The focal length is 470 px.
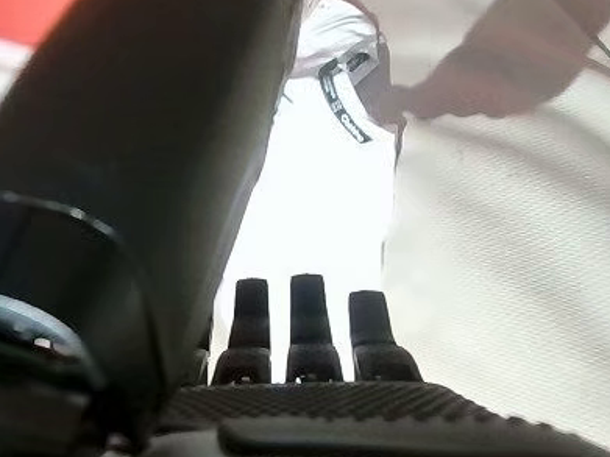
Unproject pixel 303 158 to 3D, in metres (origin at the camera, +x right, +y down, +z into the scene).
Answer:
(-0.002, -0.063, 0.437)

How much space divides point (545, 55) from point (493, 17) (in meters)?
0.07

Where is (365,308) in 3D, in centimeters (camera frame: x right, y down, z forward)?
(1.9, 2.6, 15.5)

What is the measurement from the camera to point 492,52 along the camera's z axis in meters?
0.47

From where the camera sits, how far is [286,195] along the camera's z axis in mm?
459

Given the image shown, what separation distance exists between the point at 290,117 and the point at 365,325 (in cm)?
31.0

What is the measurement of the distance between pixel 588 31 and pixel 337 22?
23.2cm

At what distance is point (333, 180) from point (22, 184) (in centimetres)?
38.2

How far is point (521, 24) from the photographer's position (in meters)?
0.49

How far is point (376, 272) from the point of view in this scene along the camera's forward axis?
0.41 metres

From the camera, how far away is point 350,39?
1.563 feet

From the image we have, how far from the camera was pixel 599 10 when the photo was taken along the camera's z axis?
1.693 ft

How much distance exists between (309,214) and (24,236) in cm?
40.1

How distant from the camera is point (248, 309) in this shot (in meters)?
0.15

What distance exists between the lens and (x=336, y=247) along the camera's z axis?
0.44 m

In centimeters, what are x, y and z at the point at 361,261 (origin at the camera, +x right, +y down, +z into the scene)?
(4.8, 2.9, 42.2)

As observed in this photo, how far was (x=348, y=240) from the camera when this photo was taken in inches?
16.96
